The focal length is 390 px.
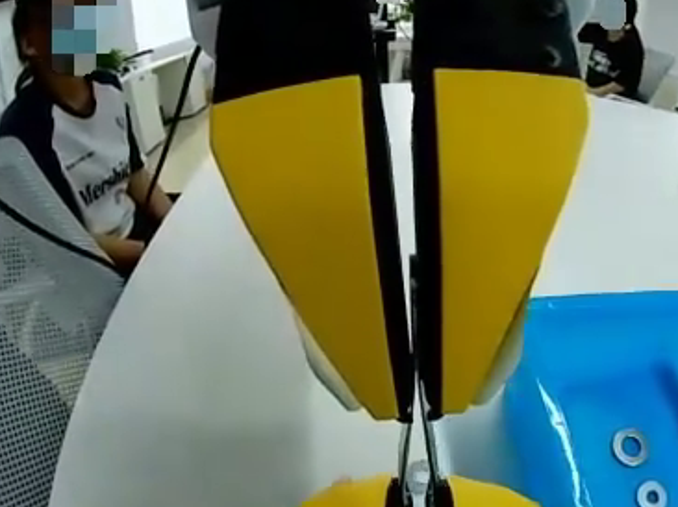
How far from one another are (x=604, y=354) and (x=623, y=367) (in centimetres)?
2.0

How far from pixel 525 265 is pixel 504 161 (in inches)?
0.51

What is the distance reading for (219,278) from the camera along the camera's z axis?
263mm

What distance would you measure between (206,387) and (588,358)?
19.0 cm

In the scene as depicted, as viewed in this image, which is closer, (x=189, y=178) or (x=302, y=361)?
(x=302, y=361)

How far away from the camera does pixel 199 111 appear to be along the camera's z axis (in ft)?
13.263

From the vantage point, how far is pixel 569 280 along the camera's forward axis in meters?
0.222

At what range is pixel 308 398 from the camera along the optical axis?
0.177 m

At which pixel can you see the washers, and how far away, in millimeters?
(652, 494), 100 millimeters

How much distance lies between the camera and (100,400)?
0.612 feet

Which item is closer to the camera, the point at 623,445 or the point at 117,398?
the point at 623,445

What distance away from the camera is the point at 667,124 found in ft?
1.861

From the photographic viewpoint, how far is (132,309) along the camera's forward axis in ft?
0.811

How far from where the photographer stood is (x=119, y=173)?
2.372 feet

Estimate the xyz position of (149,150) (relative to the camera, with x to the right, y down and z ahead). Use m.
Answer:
(-1.711, -0.933, 3.117)

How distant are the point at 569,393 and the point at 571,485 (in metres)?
0.083

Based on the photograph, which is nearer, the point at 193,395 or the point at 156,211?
the point at 193,395

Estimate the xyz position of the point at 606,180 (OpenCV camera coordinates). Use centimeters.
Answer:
(27.5, -8.7, 33.9)

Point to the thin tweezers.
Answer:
(430,454)
